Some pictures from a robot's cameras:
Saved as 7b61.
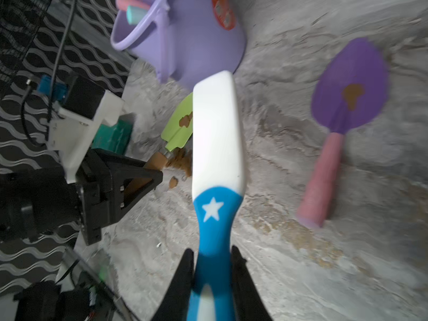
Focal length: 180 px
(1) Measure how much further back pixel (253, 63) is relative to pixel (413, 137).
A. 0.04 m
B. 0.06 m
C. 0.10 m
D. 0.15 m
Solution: D. 0.15 m
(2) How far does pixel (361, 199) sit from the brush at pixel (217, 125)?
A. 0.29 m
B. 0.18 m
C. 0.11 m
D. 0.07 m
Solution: B. 0.18 m
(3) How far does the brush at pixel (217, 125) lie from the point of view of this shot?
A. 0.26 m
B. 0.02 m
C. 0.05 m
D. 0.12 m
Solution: D. 0.12 m
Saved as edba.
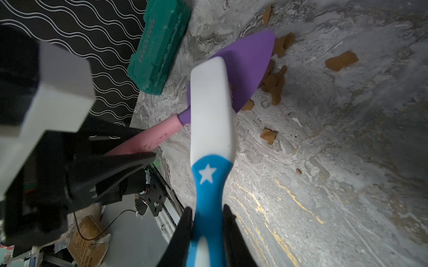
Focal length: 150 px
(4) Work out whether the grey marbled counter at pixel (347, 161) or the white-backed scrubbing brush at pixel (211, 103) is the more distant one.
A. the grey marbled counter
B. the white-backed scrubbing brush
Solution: A. the grey marbled counter
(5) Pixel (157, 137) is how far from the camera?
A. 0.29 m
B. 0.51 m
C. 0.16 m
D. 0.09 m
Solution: C. 0.16 m
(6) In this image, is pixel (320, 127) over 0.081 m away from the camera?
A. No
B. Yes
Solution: B. Yes
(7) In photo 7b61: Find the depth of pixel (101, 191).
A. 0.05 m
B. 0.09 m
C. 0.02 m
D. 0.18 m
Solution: D. 0.18 m
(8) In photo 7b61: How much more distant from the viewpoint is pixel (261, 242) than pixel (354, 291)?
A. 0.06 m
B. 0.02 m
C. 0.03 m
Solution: A. 0.06 m
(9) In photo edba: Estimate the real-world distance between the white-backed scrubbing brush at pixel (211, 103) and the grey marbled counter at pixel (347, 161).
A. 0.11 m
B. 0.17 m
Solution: B. 0.17 m
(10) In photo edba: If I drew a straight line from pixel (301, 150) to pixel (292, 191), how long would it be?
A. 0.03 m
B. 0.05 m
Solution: B. 0.05 m
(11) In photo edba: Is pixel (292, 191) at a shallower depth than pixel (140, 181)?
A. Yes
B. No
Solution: A. Yes
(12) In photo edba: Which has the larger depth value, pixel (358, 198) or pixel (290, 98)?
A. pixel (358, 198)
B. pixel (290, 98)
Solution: B. pixel (290, 98)
